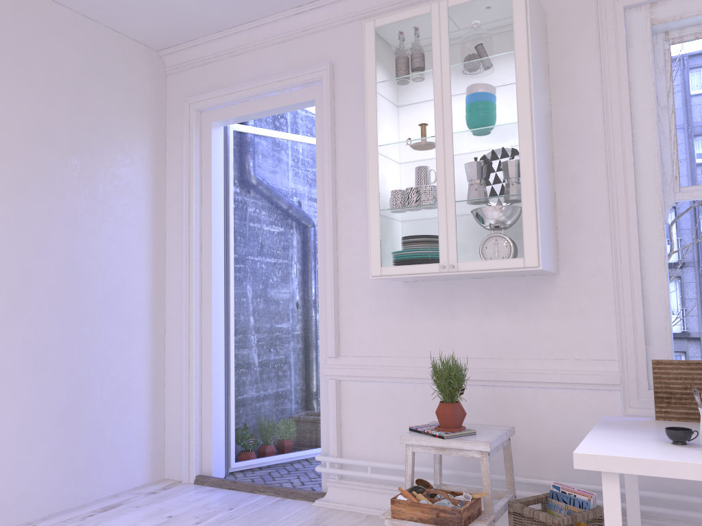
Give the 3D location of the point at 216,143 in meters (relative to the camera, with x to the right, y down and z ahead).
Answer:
(-0.92, -0.82, 4.16)

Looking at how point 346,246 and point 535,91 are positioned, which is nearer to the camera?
point 535,91

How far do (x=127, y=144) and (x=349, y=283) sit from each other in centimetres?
177

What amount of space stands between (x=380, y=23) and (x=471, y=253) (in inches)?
49.4

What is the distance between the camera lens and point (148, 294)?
159 inches

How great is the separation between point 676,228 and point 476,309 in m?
3.53

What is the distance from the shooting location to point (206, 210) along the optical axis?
162 inches

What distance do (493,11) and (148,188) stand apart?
2505 mm

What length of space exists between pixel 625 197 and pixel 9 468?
11.0 ft

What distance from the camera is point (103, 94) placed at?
3824 millimetres

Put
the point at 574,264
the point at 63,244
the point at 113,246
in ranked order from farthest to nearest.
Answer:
the point at 113,246 > the point at 63,244 > the point at 574,264

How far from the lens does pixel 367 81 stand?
3.04 meters

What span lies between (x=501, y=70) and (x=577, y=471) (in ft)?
6.13

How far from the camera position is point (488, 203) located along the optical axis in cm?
270

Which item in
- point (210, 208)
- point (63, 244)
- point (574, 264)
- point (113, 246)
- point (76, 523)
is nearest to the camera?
point (574, 264)

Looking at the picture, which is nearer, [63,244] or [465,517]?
[465,517]

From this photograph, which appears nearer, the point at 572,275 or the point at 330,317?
the point at 572,275

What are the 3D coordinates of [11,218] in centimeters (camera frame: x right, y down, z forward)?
(-181, -24, 325)

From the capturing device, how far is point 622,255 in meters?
2.78

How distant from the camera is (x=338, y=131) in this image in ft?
11.7

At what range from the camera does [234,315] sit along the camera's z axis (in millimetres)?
4193

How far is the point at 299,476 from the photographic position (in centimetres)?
404

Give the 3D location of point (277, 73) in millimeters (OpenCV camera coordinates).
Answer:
(-463, -1192, 3823)
